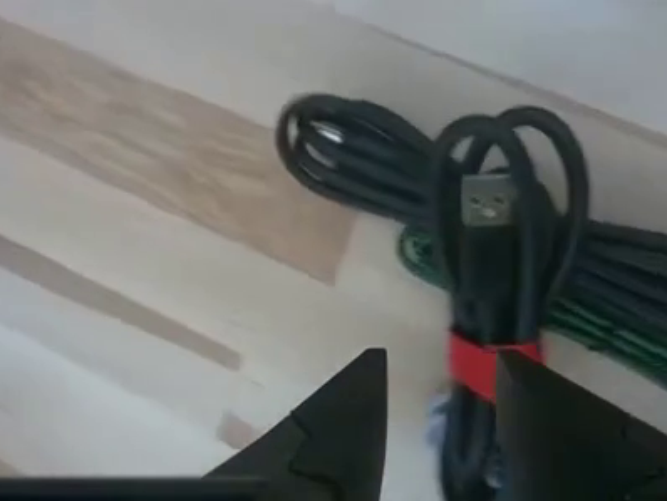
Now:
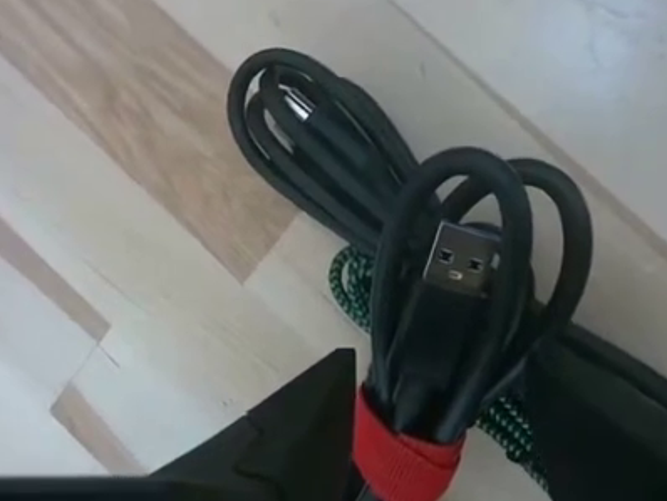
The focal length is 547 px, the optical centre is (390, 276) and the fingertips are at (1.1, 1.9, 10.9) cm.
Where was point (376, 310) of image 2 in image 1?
[440, 261]
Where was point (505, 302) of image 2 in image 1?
[531, 221]
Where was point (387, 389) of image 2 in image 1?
[469, 318]
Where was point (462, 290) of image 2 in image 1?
[499, 222]
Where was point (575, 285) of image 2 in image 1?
[581, 189]
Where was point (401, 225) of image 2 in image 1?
[437, 192]
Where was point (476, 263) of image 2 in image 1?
[500, 199]
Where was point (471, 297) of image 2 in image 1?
[507, 225]
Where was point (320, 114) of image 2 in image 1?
[349, 133]
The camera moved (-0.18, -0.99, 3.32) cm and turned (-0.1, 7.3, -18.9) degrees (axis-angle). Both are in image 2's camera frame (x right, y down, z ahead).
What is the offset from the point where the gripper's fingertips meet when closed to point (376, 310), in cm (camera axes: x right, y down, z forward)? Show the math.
In image 1: (440, 261)
Lens distortion: small
Corrected for the turn = (440, 261) rotated by (0.1, -7.3, 18.9) degrees = (374, 266)
Shift in y = 266 - 310 = -44 px
Pixels from centre = 266 - 276 = -10 px
Depth = (focal length * move down - pixels from centre * move ahead) / shift = (547 * (-0.99) - (-10) * 3.32) / (-44) = (-541.53 - (-33.2)) / (-44) = -508.33 / (-44) = 11.6 cm
Right of the camera = (x - centre x) * depth / focal length = (376 - 390) * 11.6 / 547 = -0.3 cm
Down from the camera = (y - centre y) * depth / focal length = (310 - 276) * 11.6 / 547 = 0.7 cm
Offset = (right, down, depth) - fingertips = (-0.3, 0.7, 11.6) - (1.1, 1.9, 10.9) = (-1.4, -1.2, 0.7) cm
Between the fingers? maybe
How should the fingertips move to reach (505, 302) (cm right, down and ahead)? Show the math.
In image 1: (531, 221)
Lens distortion: small
Corrected for the turn = (531, 221) rotated by (0.1, -7.3, 18.9) degrees = (470, 258)
Shift in y = 258 - 302 = -44 px
Pixels from centre = 258 - 276 = -18 px
Depth = (focal length * move down - pixels from centre * move ahead) / shift = (547 * (-0.99) - (-18) * 3.32) / (-44) = (-541.53 - (-59.76)) / (-44) = -481.77 / (-44) = 10.9 cm
Right of the camera = (x - centre x) * depth / focal length = (505 - 390) * 10.9 / 547 = 2.3 cm
Down from the camera = (y - centre y) * depth / focal length = (302 - 276) * 10.9 / 547 = 0.5 cm
Offset = (right, down, depth) - fingertips = (2.3, 0.5, 10.9) - (1.1, 1.9, 10.9) = (1.2, -1.4, 0.0) cm
Between the fingers? maybe
